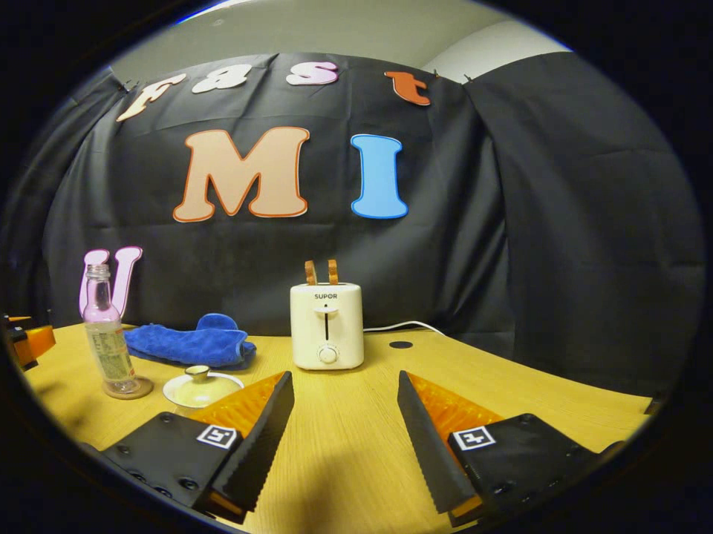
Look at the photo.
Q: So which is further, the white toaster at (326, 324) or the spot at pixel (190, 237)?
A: The spot at pixel (190, 237)
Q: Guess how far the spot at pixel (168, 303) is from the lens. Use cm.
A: About 54.6 cm
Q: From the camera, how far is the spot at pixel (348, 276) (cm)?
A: About 64.8 cm
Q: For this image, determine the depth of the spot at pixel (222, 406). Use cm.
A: About 8.4 cm
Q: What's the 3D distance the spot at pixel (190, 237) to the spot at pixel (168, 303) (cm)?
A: About 23.7 cm
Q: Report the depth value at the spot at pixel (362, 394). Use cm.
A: About 29.9 cm
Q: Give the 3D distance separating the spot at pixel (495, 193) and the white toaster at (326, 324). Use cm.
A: About 66.9 cm
